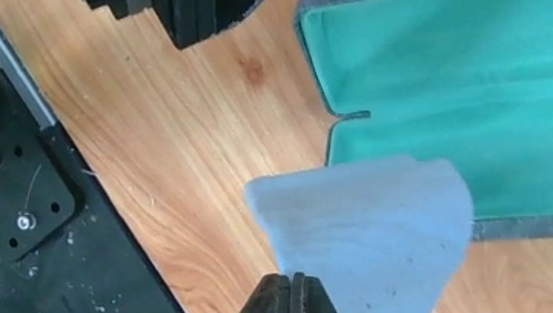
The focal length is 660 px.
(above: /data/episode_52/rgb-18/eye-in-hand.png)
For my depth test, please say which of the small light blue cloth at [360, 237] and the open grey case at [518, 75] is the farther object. the open grey case
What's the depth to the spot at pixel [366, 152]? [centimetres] 31.6 cm
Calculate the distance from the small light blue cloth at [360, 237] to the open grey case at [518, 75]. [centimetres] 15.6 cm
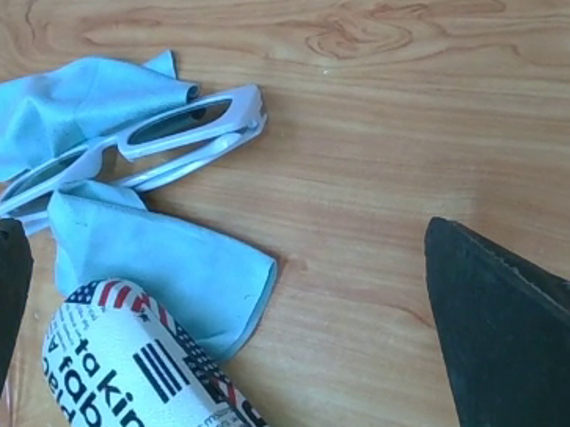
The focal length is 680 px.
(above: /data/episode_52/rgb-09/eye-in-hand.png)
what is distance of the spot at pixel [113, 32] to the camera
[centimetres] 33.6 cm
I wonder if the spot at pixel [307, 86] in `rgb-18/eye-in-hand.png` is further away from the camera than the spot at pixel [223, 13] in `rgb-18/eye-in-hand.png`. yes
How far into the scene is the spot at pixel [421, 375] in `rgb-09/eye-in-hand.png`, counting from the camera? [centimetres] 27.0 cm
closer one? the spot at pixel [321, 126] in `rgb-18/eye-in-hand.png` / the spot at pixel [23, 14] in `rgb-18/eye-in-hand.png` the spot at pixel [321, 126] in `rgb-18/eye-in-hand.png`
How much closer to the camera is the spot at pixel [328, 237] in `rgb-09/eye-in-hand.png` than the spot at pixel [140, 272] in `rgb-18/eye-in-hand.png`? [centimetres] 9.7 cm
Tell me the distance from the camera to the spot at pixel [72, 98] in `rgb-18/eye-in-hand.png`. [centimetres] 38.8 cm
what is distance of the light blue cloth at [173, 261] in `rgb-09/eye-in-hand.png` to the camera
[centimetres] 29.9 cm
